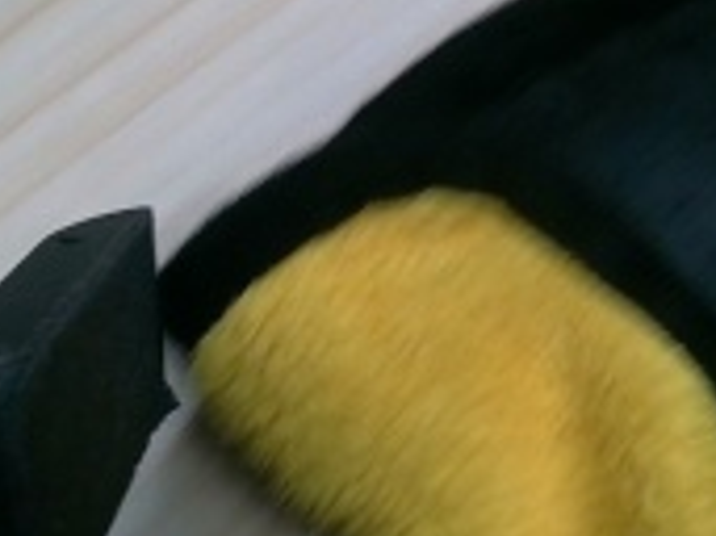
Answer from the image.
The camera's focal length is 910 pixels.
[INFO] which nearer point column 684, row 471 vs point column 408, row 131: Point column 684, row 471.
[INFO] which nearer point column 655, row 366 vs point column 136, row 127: Point column 655, row 366.
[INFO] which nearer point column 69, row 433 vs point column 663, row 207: Point column 69, row 433.
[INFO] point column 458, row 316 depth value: 0.087 metres.
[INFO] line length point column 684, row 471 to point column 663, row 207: 0.032 metres.
